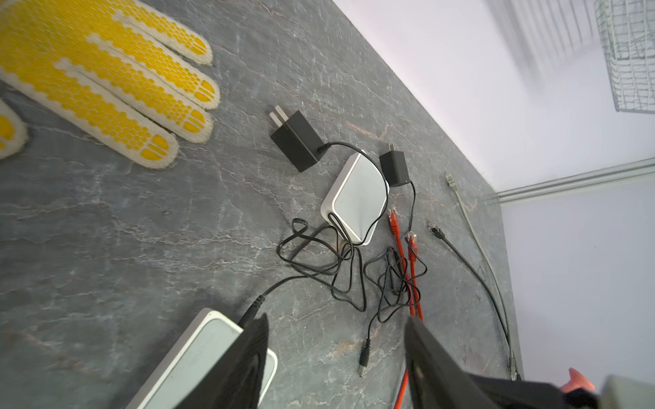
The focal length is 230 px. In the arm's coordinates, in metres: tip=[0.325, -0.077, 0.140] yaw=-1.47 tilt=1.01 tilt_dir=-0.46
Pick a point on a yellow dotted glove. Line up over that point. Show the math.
Yellow dotted glove: pixel (106, 78)
Going straight down, the gripper lands at: (225, 311)
Gap right in the picture ≈ -0.104 m
Gap up in the picture ≈ 0.146 m
Picture right, in the arm's axes = (cos(yaw), sin(yaw)) = (cos(-1.47), sin(-1.47)) = (0.101, -0.995)
Picture up, in the arm's axes = (-sin(yaw), cos(yaw)) = (0.995, 0.101)
Move = gap right × picture right + gap up × picture up = -0.104 × (0.101, -0.995) + 0.146 × (0.995, 0.101) = (0.135, 0.118) m
Target = tip + move = (0.325, -0.077) + (0.135, 0.118) = (0.460, 0.041) m
Distance to move = √(0.135² + 0.118²) = 0.179 m
Lined up already (within 0.02 m)? 0.179 ≥ 0.02, so no
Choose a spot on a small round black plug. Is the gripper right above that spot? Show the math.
Small round black plug: pixel (364, 361)
Going straight down, the gripper lands at: (225, 311)
Gap right in the picture ≈ 0.159 m
Gap up in the picture ≈ -0.058 m
Picture right, in the arm's axes = (cos(yaw), sin(yaw)) = (cos(-1.47), sin(-1.47)) = (0.101, -0.995)
Picture up, in the arm's axes = (-sin(yaw), cos(yaw)) = (0.995, 0.101)
Move = gap right × picture right + gap up × picture up = 0.159 × (0.101, -0.995) + (-0.058) × (0.995, 0.101) = (-0.042, -0.164) m
Target = tip + move = (0.325, -0.077) + (-0.042, -0.164) = (0.283, -0.241) m
Distance to move = √((-0.042)² + (-0.164)²) = 0.169 m
Lined up (within 0.02 m)? 0.169 ≥ 0.02, so no
